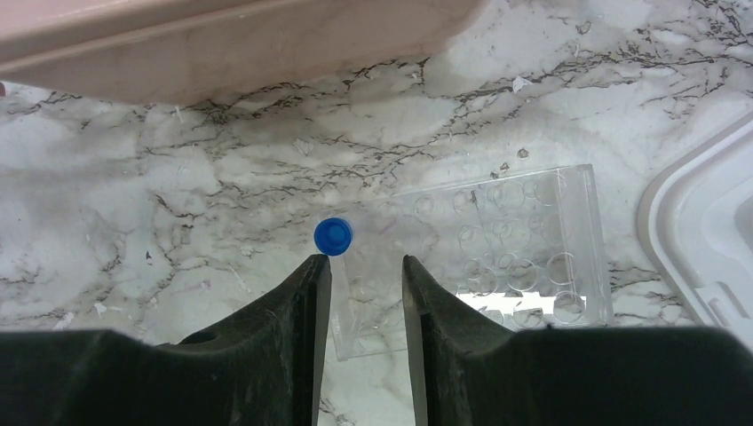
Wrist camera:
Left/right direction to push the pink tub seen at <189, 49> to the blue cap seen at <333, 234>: right.
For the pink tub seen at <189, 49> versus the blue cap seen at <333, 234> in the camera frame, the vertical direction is up.
